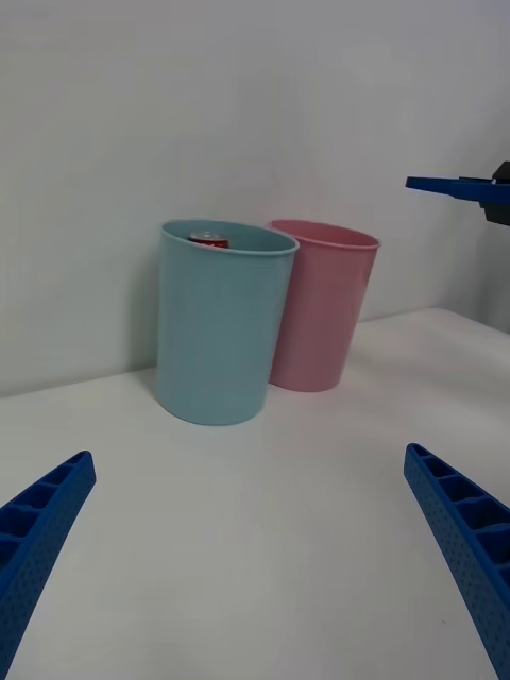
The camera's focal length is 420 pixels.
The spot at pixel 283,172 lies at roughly 62 cm from the camera.
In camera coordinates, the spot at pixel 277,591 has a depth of 31 cm.
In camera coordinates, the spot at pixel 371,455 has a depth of 47 cm.
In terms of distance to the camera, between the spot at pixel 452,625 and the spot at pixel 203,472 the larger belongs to the spot at pixel 203,472.
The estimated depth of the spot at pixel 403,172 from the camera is 78 cm.
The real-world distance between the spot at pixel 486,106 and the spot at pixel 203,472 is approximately 92 cm.
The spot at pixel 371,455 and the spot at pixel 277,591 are 21 cm apart.
